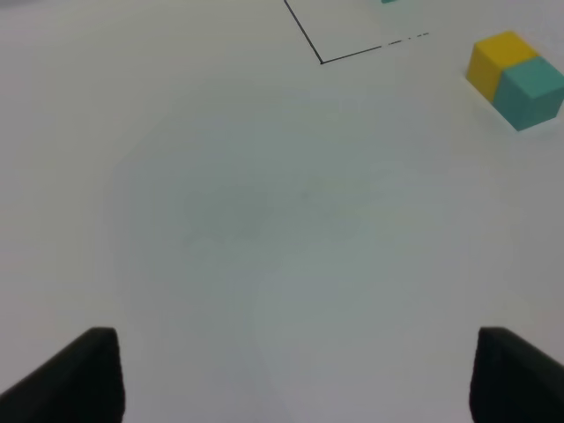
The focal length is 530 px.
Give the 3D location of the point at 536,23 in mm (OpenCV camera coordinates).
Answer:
(246, -189, 532)

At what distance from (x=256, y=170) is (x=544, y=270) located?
0.728 feet

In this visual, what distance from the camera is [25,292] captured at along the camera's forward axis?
371mm

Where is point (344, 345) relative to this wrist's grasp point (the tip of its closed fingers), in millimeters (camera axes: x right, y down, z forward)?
(33, 53, 217)

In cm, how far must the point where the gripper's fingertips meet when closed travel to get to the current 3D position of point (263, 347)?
22.5

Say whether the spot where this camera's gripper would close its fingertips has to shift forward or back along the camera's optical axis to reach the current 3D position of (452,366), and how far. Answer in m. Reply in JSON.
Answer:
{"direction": "back", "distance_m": 0.020}

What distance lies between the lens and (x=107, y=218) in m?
0.406

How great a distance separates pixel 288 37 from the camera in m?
0.528

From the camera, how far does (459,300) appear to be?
0.358 m

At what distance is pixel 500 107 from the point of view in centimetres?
45.6

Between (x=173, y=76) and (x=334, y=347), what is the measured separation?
0.299 metres

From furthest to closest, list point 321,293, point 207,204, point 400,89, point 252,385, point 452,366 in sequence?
point 400,89
point 207,204
point 321,293
point 252,385
point 452,366

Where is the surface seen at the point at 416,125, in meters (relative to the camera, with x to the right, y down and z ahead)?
(0.110, -0.076, 0.454)

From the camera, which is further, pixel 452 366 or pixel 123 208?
pixel 123 208

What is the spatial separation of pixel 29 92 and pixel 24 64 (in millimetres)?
42

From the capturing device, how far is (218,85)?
0.490m

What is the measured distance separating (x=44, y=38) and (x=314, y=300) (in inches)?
15.41

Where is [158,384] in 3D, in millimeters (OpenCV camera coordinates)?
(-25, 33, 105)

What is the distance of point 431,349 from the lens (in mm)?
115

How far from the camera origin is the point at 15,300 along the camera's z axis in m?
0.367

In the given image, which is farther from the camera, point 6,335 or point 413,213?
point 413,213

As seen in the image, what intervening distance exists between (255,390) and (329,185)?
16.8 centimetres

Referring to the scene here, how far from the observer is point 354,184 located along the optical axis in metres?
0.418

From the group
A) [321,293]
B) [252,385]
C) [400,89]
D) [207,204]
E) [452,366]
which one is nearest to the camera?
[452,366]

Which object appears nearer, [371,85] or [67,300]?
[67,300]

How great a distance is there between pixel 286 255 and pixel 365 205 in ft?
0.242

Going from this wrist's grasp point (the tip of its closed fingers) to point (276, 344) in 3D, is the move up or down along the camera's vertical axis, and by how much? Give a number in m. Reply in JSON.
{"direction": "down", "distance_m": 0.053}
